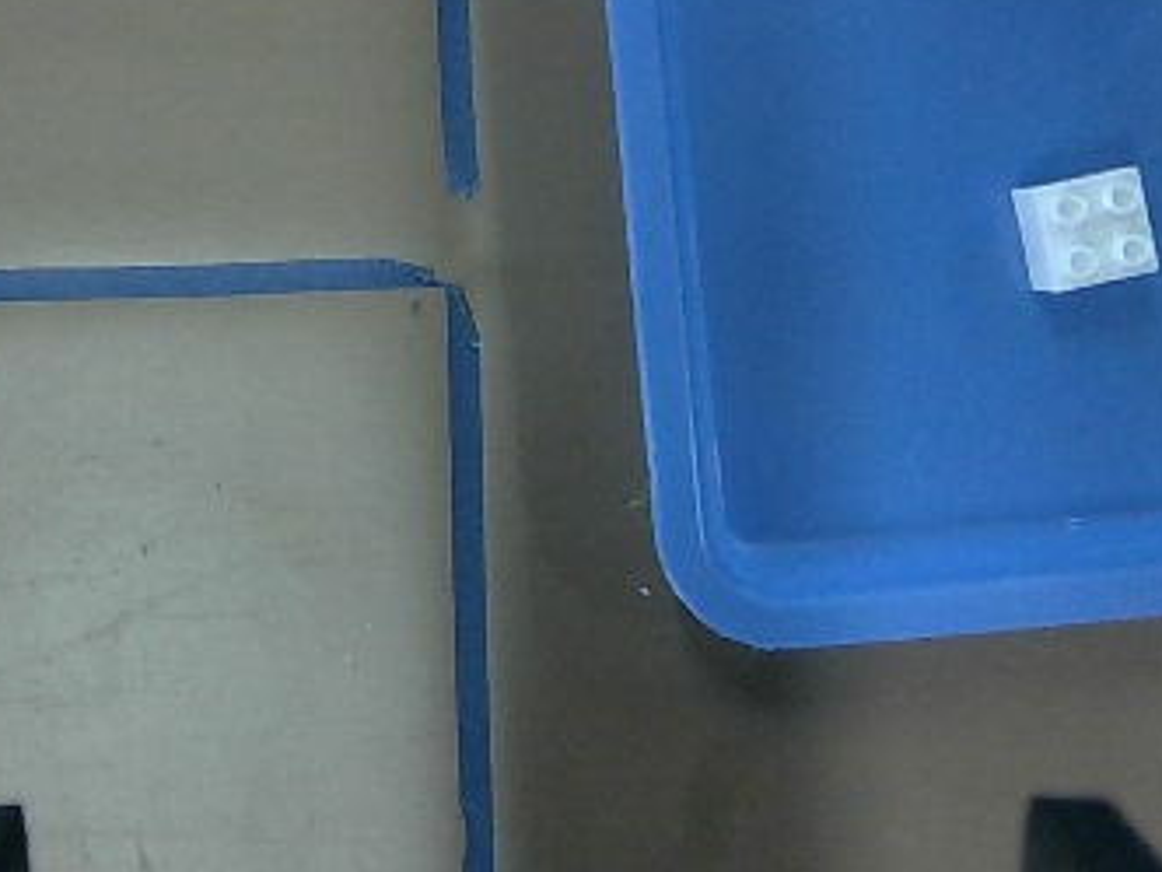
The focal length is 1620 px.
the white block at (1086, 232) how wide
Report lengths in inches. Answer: roughly 1.4 inches
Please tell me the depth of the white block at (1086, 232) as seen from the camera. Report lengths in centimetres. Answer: roughly 48.6 centimetres
